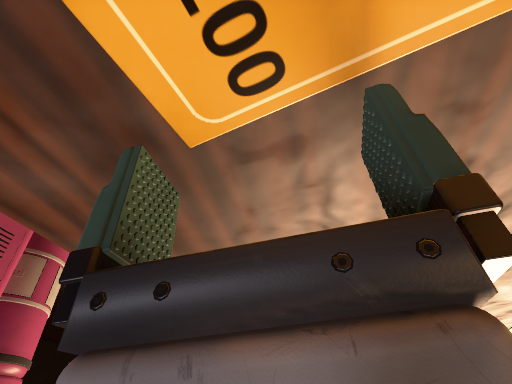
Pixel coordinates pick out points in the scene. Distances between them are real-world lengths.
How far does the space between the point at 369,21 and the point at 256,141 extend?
0.07m

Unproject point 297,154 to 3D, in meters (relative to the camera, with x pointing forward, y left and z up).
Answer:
(0.154, -0.023, 0.021)

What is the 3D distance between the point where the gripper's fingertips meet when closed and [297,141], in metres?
0.03

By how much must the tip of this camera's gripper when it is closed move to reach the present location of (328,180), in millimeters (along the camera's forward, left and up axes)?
(42, -44, -12)

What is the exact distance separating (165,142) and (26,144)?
0.07m

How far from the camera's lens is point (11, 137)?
0.13 meters

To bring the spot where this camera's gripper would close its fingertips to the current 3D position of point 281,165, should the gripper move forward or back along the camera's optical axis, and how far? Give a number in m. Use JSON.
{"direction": "forward", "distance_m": 0.030}

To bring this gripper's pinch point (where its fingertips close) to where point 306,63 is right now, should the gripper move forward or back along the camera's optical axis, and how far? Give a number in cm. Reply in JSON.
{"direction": "back", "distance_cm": 1.8}

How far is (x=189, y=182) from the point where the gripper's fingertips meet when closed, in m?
0.06

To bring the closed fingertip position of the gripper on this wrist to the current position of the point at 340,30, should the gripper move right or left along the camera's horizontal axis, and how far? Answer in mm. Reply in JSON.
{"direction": "right", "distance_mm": 31}

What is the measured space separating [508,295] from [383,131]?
0.45m

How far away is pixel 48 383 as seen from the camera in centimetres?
294.4

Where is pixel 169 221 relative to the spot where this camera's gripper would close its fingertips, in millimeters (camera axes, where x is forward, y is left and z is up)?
(3, 42, -33)

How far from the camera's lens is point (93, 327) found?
67mm

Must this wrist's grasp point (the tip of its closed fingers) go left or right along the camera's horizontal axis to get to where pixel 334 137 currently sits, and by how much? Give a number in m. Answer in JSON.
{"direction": "right", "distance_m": 0.041}

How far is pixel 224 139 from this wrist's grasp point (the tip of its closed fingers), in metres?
0.02

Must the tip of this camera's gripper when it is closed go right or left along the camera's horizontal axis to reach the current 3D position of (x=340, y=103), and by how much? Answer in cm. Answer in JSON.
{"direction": "right", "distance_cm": 3.9}

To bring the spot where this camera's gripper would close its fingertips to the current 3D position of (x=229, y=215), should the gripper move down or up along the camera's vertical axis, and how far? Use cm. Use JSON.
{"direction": "down", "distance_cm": 3.6}

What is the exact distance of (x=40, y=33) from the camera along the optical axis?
0.327 feet

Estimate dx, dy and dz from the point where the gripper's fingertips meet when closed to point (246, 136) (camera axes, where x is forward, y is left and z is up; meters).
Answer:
(0.012, 0.005, 0.009)
